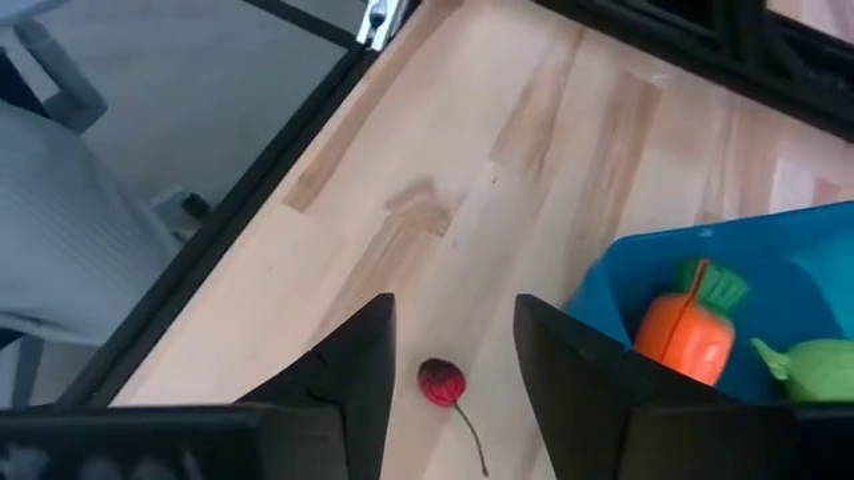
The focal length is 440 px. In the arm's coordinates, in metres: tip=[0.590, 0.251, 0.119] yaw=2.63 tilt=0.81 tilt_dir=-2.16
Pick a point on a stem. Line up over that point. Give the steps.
Stem: pixel (465, 416)
Spot straight below the gripper: (429, 373)
Error right in the image ≈ 0.018 m
Error up in the image ≈ -0.018 m
Image right, in the arm's axes = (cos(yaw), sin(yaw)) = (cos(2.63), sin(2.63)) = (-0.872, 0.490)
Image up, in the arm's axes = (-sin(yaw), cos(yaw)) = (-0.490, -0.872)
Move = error right × image right + error up × image up = 0.018 × (-0.872, 0.490) + (-0.018) × (-0.490, -0.872) = (-0.007, 0.025) m
Target = tip + move = (0.590, 0.251) + (-0.007, 0.025) = (0.583, 0.276) m
Length of the move = √((-0.007)² + 0.025²) = 0.026 m
Already lined up (within 0.02 m)? 0.026 ≥ 0.02, so no
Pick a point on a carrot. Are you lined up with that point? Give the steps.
Carrot: pixel (685, 327)
Spot straight below the gripper: (429, 373)
Error right in the image ≈ 0.113 m
Error up in the image ≈ 0.017 m
Image right, in the arm's axes = (cos(yaw), sin(yaw)) = (cos(2.63), sin(2.63)) = (-0.872, 0.490)
Image up, in the arm's axes = (-sin(yaw), cos(yaw)) = (-0.490, -0.872)
Move = error right × image right + error up × image up = 0.113 × (-0.872, 0.490) + 0.017 × (-0.490, -0.872) = (-0.107, 0.041) m
Target = tip + move = (0.590, 0.251) + (-0.107, 0.041) = (0.483, 0.292) m
Length of the move = √((-0.107)² + 0.041²) = 0.115 m
Lined up (within 0.02 m)? 0.115 ≥ 0.02, so no
